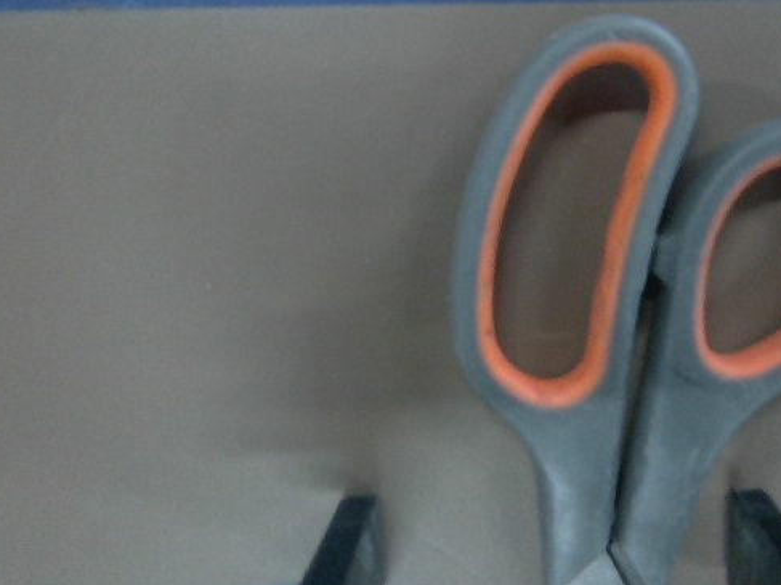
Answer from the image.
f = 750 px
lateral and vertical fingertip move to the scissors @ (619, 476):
right 1.1 cm, then up 1.8 cm
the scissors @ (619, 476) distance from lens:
14.1 cm
